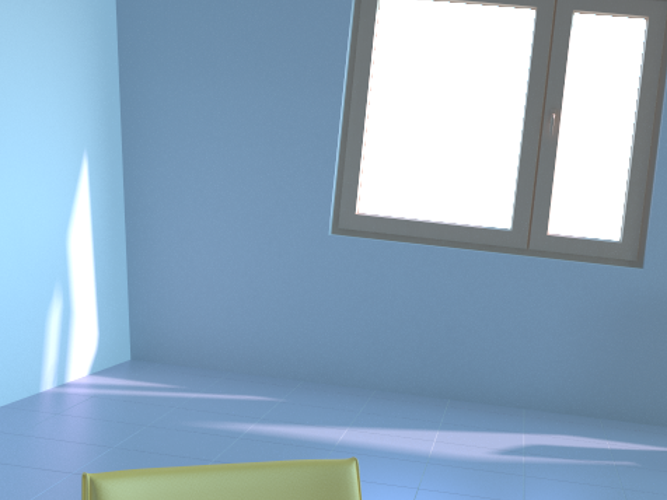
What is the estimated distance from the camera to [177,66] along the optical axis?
5972 millimetres

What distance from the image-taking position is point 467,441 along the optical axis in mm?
4951

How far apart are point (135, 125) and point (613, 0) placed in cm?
233

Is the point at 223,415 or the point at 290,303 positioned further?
the point at 290,303

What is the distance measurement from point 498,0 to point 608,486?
2429 millimetres

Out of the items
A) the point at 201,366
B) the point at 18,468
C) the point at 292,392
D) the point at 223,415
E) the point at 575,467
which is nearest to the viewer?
the point at 18,468

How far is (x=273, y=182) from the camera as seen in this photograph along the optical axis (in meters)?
5.93

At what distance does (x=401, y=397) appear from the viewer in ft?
19.0

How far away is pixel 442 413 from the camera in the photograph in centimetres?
549

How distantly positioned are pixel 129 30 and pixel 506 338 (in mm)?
2322

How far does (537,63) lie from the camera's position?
5765 mm

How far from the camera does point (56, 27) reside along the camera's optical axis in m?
5.23

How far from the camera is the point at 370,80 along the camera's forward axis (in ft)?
19.3

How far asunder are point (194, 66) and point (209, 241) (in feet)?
2.75

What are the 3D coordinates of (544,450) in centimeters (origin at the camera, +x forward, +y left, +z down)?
(494, -84, 80)

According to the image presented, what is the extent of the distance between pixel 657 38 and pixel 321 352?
7.02 feet

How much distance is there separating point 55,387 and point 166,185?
123 cm

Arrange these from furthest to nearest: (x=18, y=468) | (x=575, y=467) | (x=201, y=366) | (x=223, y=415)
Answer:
(x=201, y=366) → (x=223, y=415) → (x=575, y=467) → (x=18, y=468)

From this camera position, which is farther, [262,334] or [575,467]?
[262,334]

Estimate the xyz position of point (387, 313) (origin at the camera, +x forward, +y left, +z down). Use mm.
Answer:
(5878, -256, 299)

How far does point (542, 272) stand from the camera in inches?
227

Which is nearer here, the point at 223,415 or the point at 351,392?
the point at 223,415

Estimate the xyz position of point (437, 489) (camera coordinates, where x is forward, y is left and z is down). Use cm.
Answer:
(415, -35, 80)
